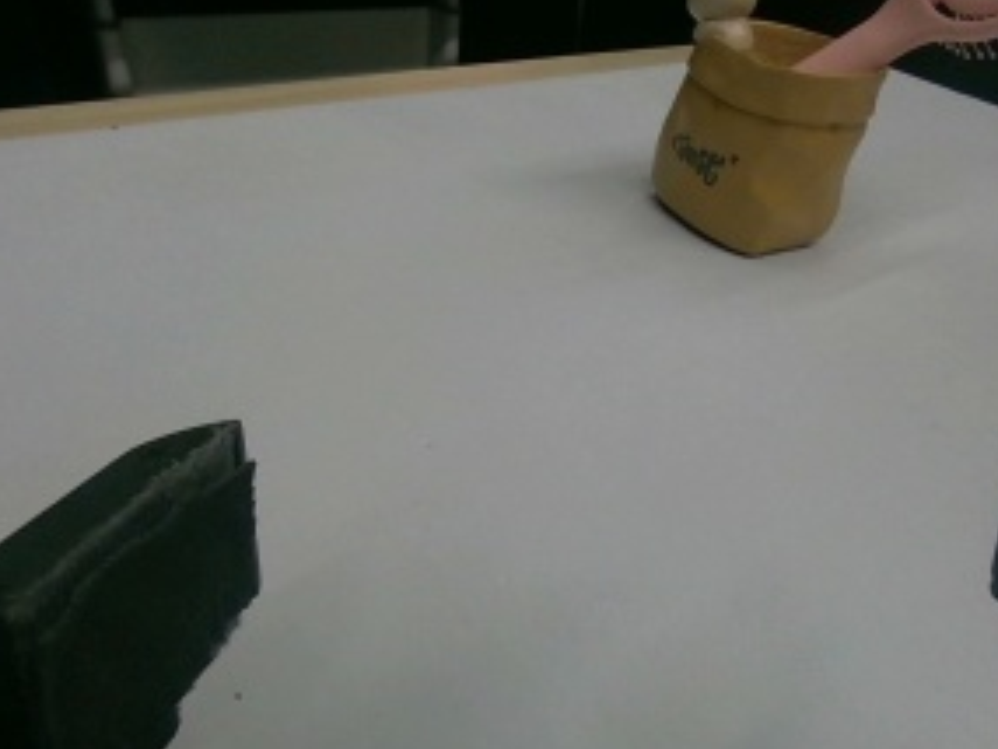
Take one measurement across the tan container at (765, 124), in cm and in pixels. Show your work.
Physical size: about 7.5 cm
Edge pixels: (674, 107), (846, 167)
Apparent size = sqrt((846 - 674)^2 + (167 - 107)^2) = 182 px
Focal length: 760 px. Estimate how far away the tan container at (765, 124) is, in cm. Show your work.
Depth = focal length * physical size / apparent size = 760 * 7.5 / 182 = 31.3 cm
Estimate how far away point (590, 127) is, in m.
0.428
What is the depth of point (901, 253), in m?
0.353
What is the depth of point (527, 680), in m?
0.161
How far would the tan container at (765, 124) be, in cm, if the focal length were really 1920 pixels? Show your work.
Depth = focal length * physical size / apparent size = 1920 * 7.5 / 182 = 79.1 cm
